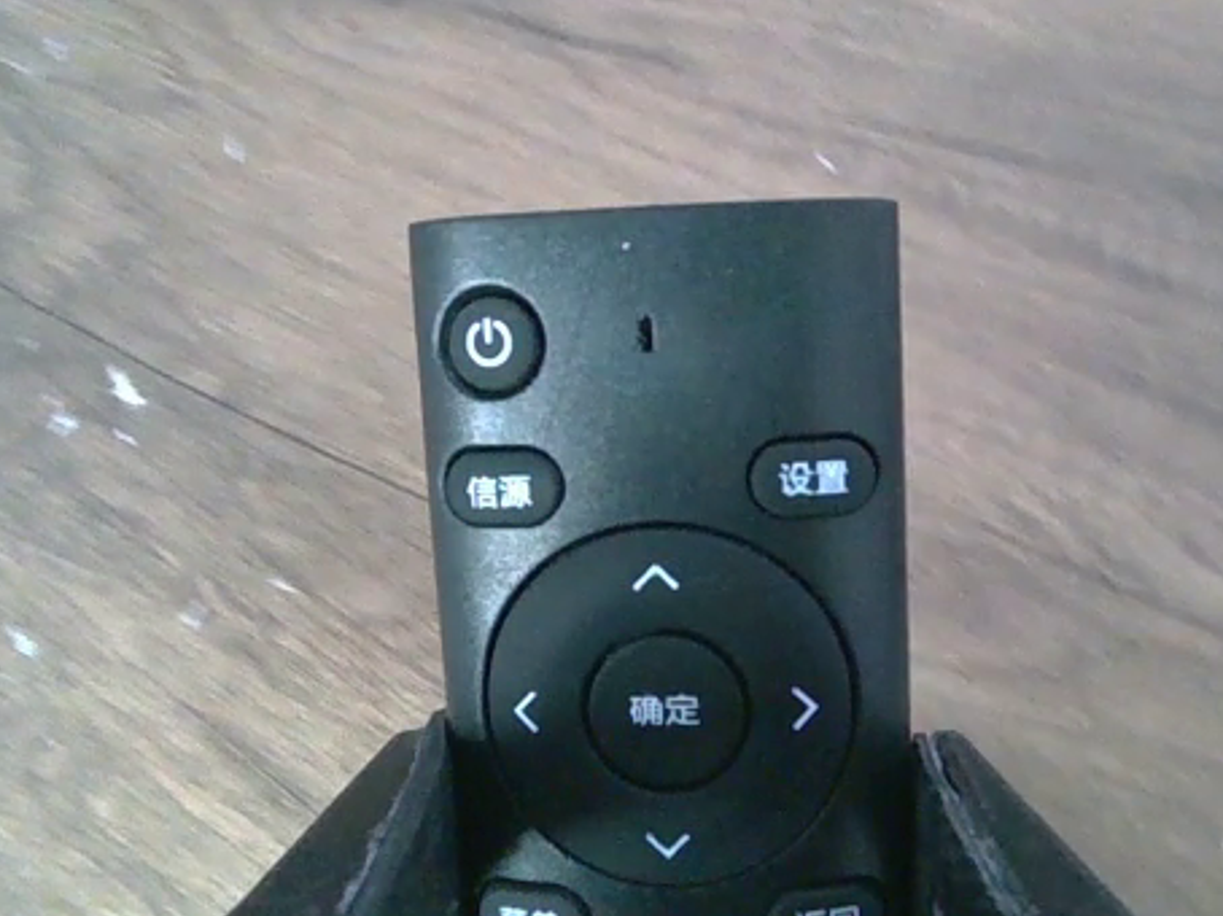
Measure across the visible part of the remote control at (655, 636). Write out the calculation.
Actual size ≈ 3.7 cm
Edge pixels: (444, 642), (907, 630)
Size in the image = sqrt((907 - 444)^2 + (642 - 630)^2) = 463 px
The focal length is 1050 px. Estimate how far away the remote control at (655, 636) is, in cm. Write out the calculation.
Depth = focal length * actual size / size in the image = 1050 * 3.7 / 463 = 8.4 cm
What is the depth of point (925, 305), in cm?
25.3
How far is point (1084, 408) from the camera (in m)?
0.24
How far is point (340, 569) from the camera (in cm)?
25.9
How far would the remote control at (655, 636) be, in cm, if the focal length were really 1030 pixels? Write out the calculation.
Depth = focal length * actual size / size in the image = 1030 * 3.7 / 463 = 8.2 cm
